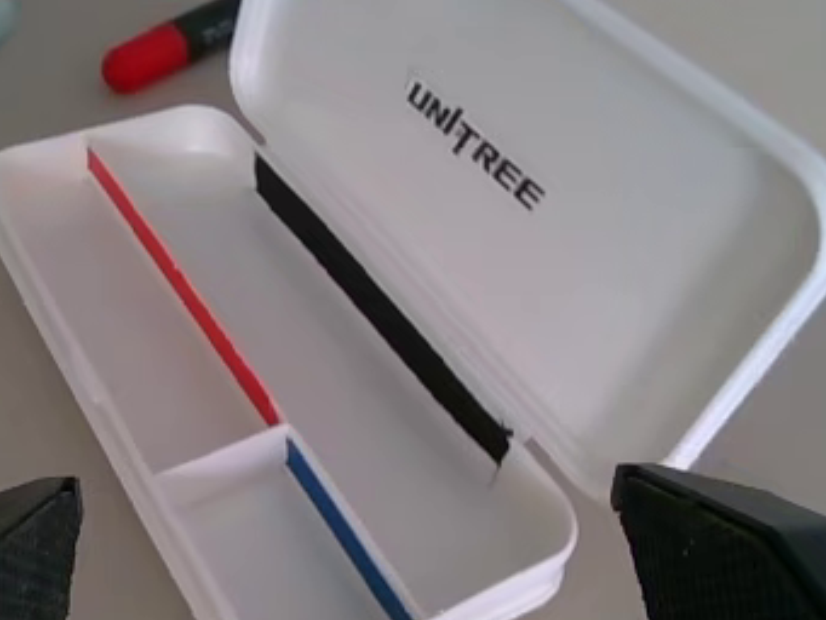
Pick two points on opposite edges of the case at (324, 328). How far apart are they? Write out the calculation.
Actual span: about 14.6 cm
Endpoints: (145, 523), (615, 14)
Span in pixels = sqrt((615 - 145)^2 + (523 - 14)^2) = 693 px
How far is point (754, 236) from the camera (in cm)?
17.6
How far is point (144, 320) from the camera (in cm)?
26.7
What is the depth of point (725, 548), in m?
0.081
